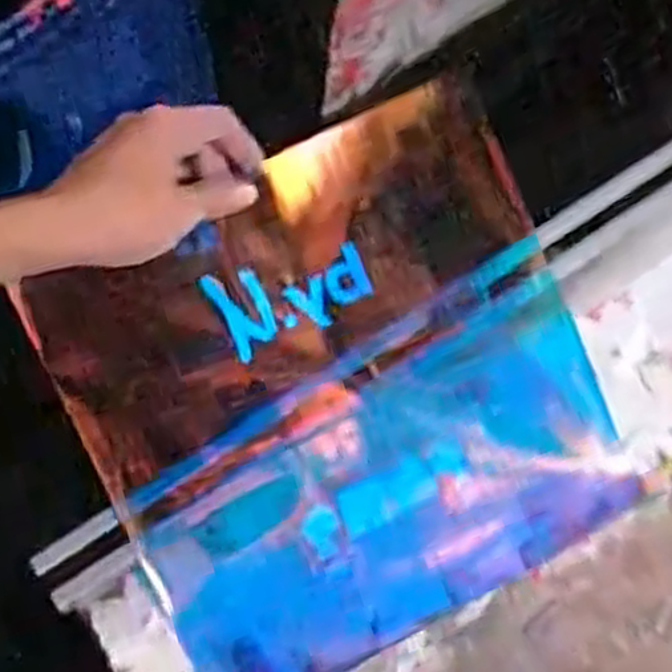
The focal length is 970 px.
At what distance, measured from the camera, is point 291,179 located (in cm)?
57.1

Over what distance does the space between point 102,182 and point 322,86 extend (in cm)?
47.6

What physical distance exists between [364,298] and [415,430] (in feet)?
0.30

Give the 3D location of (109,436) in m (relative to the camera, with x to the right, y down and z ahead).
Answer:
(-0.135, 0.060, 0.576)

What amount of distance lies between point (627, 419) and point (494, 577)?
0.14m

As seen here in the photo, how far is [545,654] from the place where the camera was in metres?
0.60

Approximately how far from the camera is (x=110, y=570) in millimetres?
577

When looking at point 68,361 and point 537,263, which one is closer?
point 68,361

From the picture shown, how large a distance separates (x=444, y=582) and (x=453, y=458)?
0.249 ft

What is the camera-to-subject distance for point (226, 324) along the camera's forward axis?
0.58 m

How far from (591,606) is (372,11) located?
550 millimetres

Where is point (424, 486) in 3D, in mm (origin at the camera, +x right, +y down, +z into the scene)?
(55, 95, 618)

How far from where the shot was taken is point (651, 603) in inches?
24.06

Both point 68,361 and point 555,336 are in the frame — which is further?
point 555,336

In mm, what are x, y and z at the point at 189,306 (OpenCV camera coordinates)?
(-86, -18, 569)

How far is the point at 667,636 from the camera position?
1.978 ft

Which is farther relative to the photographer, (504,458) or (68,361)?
(504,458)

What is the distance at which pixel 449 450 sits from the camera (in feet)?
2.05

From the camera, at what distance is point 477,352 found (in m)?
0.63

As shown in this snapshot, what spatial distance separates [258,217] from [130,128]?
92 mm

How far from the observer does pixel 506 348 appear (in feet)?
2.09
